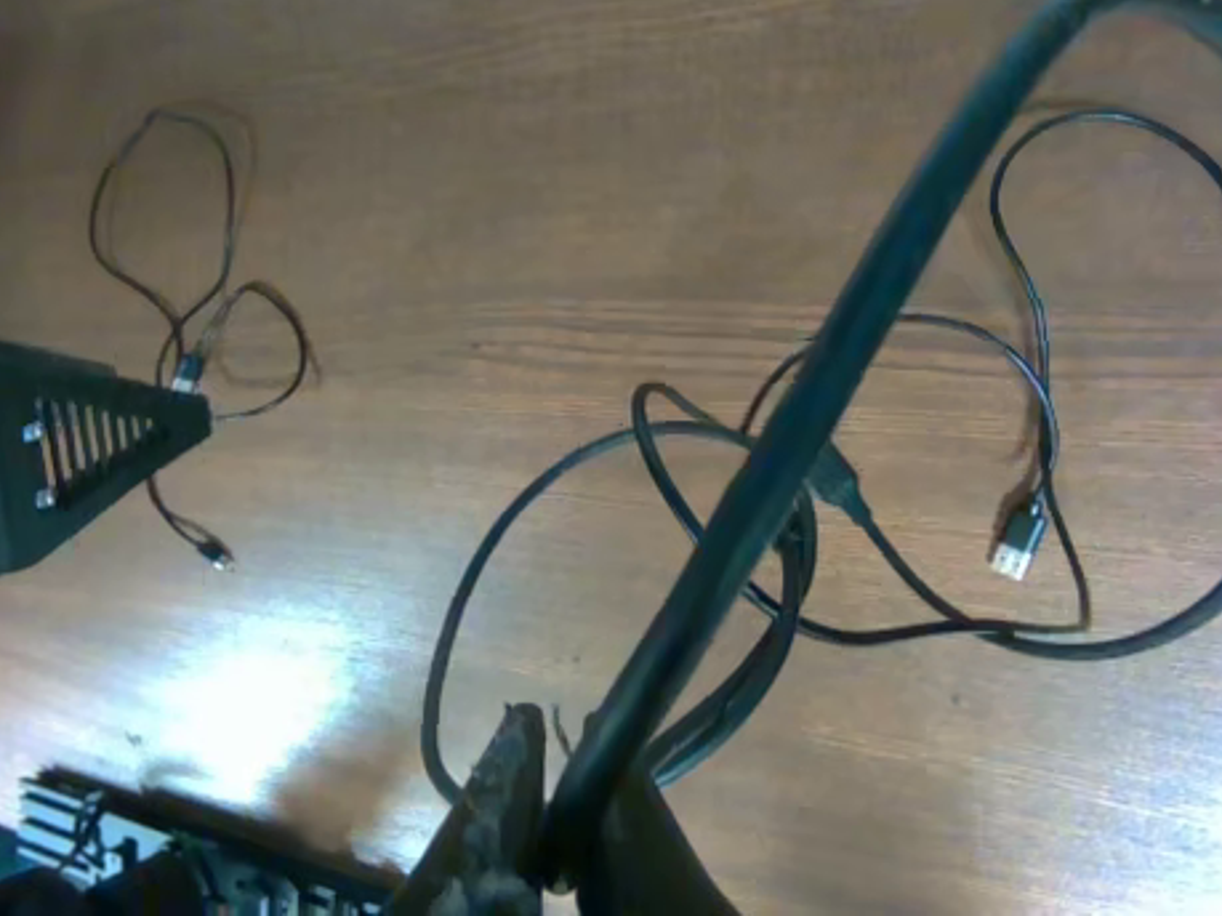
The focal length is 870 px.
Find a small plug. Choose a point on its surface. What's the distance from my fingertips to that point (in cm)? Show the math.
Where the fingertips would meet: at (571, 752), depth ~ 9.5 cm
Small plug: at (1026, 520), depth ~ 37.5 cm
Ahead = object depth - fingertip depth = 37.5 - 9.5 = 28.0 cm
Right of the fingertips ~ 19.8 cm
Down from the fingertips ~ 0.3 cm
Straight-line distance = sqrt(ahead**2 + right**2 + down**2) = sqrt(28.0**2 + 19.8**2 + 0.3**2) = 34.3 cm
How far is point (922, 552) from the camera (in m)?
0.396
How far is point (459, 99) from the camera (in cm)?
50.6
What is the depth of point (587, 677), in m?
0.473
